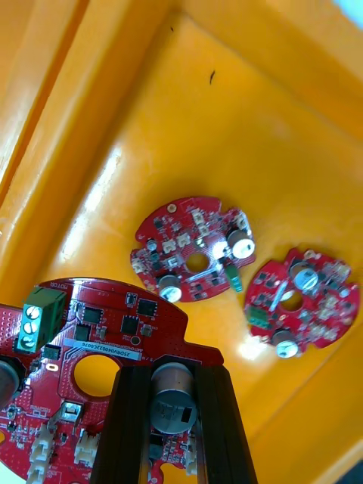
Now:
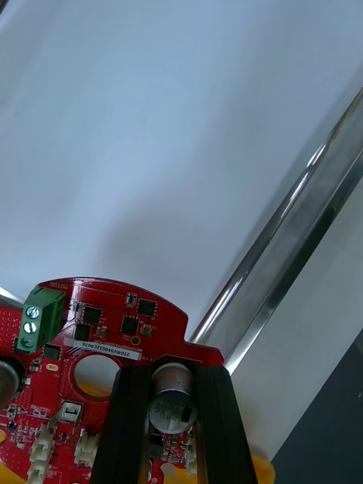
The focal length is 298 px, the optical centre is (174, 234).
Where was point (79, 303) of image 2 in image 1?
moved
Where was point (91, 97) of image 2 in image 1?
out of view
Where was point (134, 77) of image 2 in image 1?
out of view
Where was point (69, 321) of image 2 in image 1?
moved
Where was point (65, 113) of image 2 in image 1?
out of view
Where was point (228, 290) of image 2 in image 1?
out of view
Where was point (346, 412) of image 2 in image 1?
out of view
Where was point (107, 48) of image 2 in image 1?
out of view
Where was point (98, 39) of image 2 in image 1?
out of view
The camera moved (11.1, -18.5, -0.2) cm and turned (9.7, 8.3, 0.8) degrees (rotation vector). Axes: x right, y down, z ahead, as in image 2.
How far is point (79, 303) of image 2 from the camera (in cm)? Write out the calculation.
In image 1: it moved, so can't triangulate
Depth ≈ 10.8 cm
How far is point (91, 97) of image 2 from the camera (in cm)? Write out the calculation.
In image 1: out of view, so can't triangulate
Depth ≈ 18.5 cm
